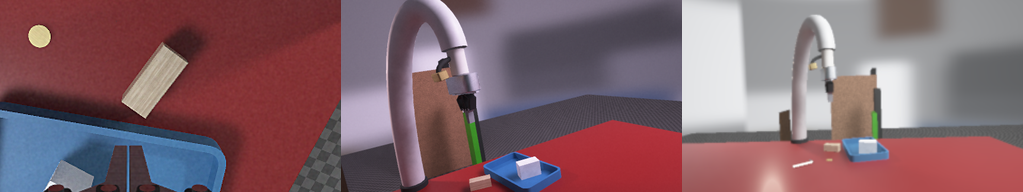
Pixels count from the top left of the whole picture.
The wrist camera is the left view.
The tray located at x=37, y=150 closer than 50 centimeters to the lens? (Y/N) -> Y
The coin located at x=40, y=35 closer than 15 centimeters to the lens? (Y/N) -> N
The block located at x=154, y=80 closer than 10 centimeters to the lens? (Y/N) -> N
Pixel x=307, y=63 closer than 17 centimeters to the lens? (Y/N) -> N
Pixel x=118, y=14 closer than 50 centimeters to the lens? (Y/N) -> Y
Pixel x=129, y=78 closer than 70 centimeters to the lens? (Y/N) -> Y
